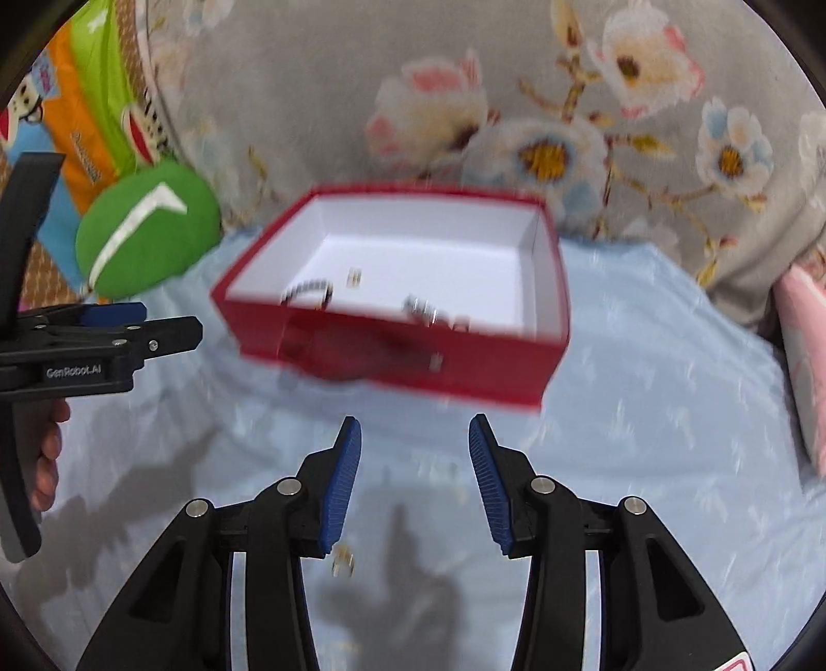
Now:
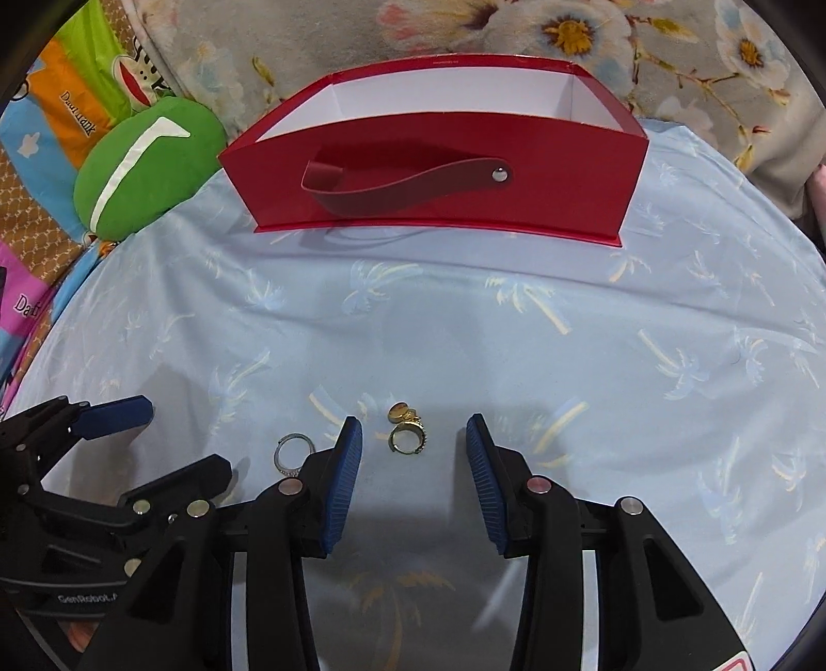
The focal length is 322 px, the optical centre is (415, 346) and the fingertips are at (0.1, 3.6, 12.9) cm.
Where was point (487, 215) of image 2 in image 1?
[427, 383]
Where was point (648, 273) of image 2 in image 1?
[558, 441]
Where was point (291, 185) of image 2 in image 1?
[270, 335]
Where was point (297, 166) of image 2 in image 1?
[275, 326]
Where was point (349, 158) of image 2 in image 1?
[317, 332]
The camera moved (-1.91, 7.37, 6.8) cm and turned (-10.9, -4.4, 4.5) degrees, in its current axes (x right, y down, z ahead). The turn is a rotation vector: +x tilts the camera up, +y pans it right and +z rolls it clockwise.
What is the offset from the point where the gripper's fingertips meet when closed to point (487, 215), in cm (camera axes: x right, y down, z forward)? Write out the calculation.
Same point in image 1: (427, 383)
Lens distortion: too large to triangulate
Estimated depth ≈ 21.5 cm
Right of the camera ≈ 5.2 cm
Down from the camera ≈ -9.5 cm
Offset = (right, down, depth) - fingertips = (5.2, -9.5, 21.5) - (0.1, 3.6, 12.9) = (5.1, -13.1, 8.6) cm
Would closing now pinch that exact spot? no
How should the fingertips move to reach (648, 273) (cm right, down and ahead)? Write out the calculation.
Same point in image 1: (558, 441)
Lens distortion: too large to triangulate
Estimated depth ≈ 17.7 cm
Right of the camera ≈ 16.3 cm
Down from the camera ≈ -5.1 cm
Offset = (right, down, depth) - fingertips = (16.3, -5.1, 17.7) - (0.1, 3.6, 12.9) = (16.2, -8.7, 4.8) cm
Would closing now pinch that exact spot? no
